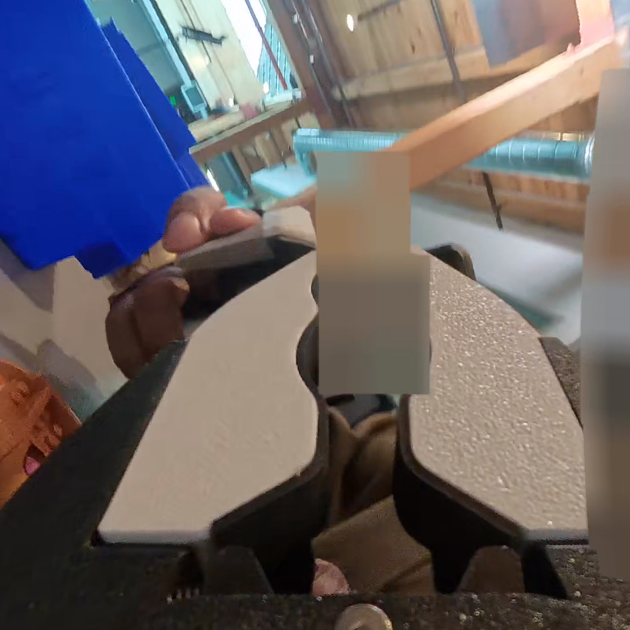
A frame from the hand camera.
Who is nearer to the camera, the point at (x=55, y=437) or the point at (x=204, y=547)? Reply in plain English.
Closer: the point at (x=204, y=547)

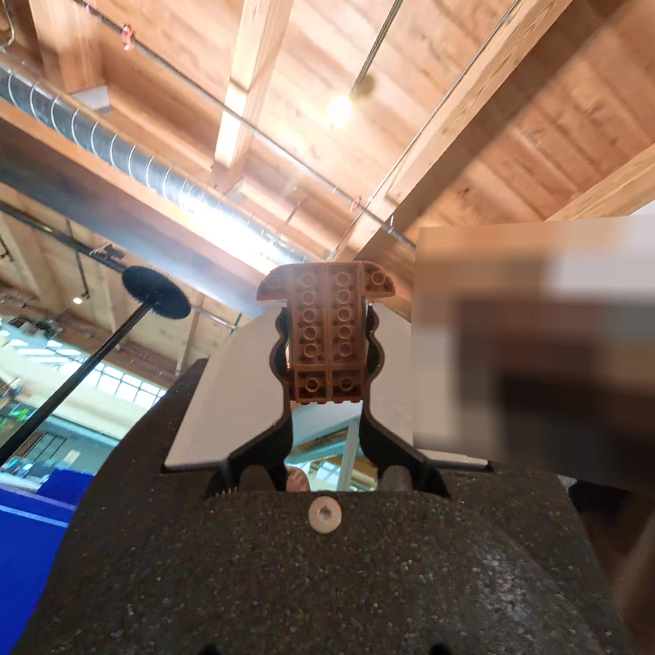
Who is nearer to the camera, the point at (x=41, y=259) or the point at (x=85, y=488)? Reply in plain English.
Closer: the point at (x=85, y=488)

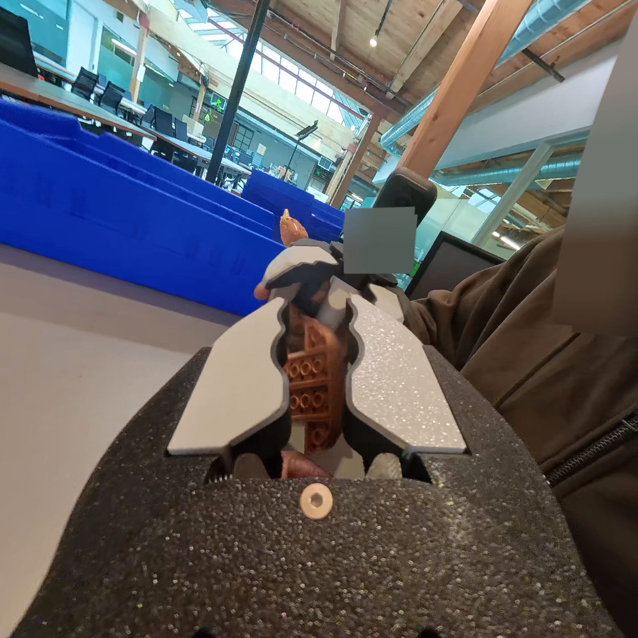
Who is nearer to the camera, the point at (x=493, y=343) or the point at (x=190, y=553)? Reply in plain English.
Closer: the point at (x=190, y=553)

